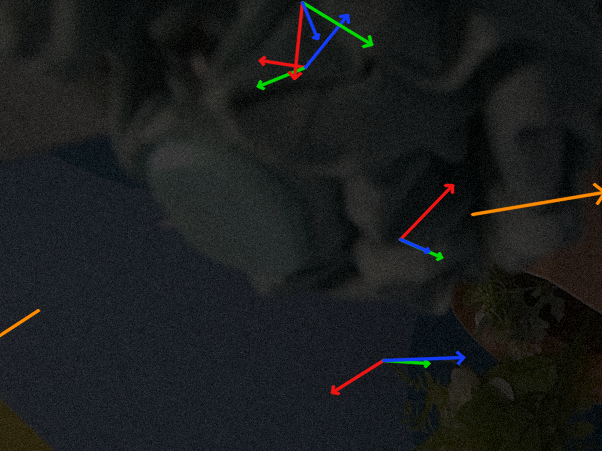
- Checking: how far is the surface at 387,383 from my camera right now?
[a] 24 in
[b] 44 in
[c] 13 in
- [a]
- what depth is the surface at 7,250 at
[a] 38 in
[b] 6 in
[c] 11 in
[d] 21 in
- [d]
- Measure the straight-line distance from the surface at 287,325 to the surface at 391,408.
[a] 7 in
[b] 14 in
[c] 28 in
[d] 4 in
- [a]
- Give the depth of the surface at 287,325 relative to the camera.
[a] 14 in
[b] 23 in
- [b]
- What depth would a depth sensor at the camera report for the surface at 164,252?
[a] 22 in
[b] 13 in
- [a]
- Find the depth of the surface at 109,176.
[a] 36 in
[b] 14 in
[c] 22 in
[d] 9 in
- [c]
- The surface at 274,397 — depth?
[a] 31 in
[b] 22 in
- [b]
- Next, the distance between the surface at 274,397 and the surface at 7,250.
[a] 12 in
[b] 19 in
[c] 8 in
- [a]
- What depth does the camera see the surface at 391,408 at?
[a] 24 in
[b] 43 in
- [a]
